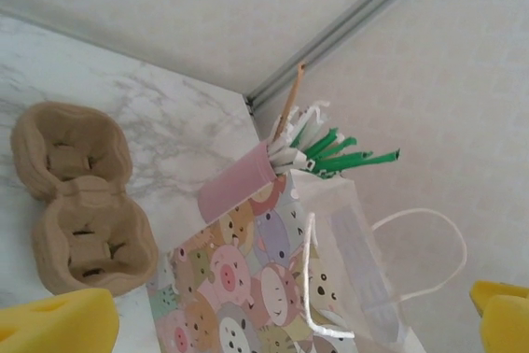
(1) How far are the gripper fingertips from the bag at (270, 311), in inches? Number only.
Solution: 9.5
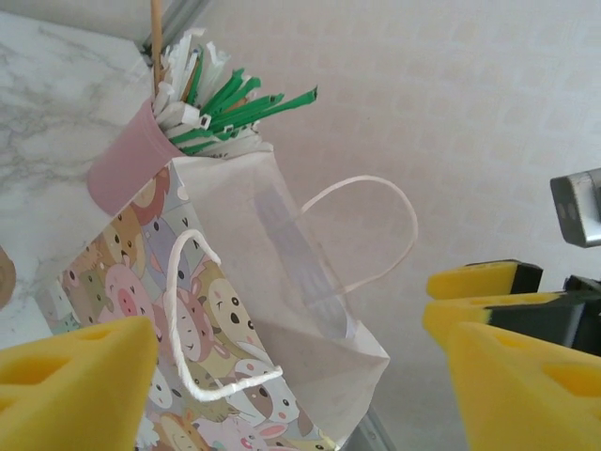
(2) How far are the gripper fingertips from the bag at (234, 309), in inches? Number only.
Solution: 5.3
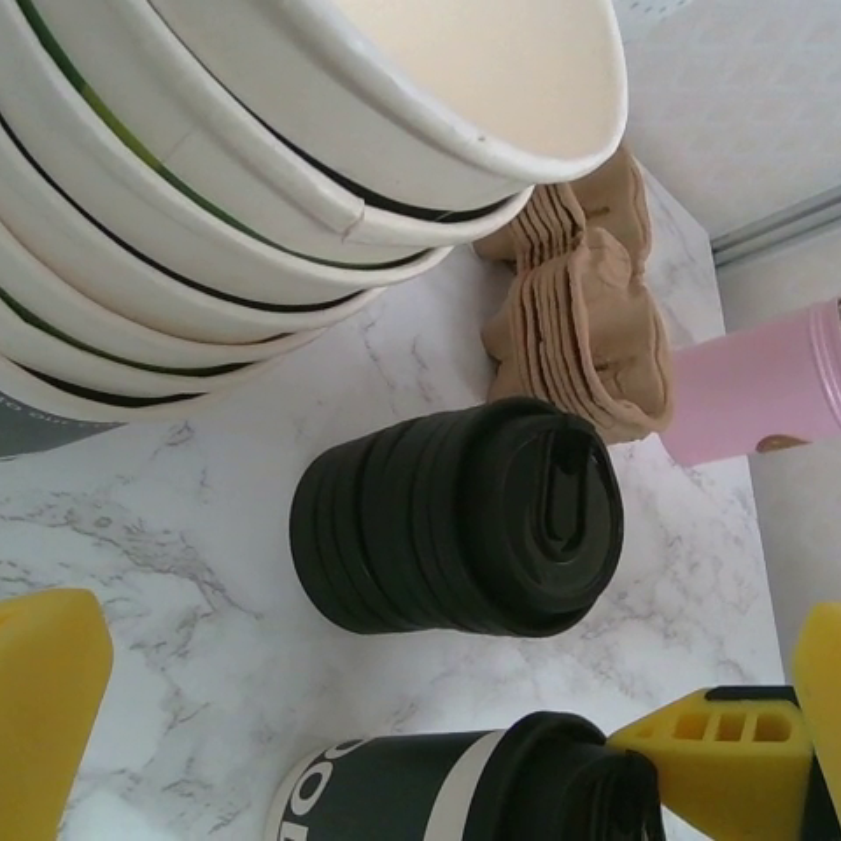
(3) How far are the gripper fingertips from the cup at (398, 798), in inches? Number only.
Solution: 5.7
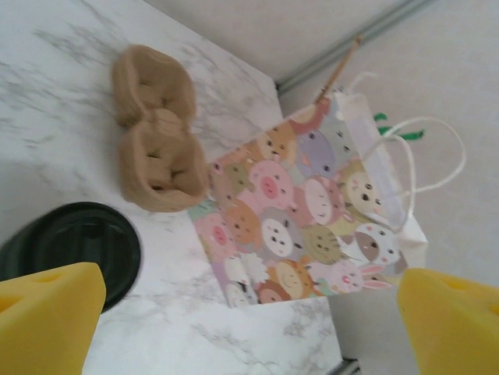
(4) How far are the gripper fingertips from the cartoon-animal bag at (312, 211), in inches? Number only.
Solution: 9.9
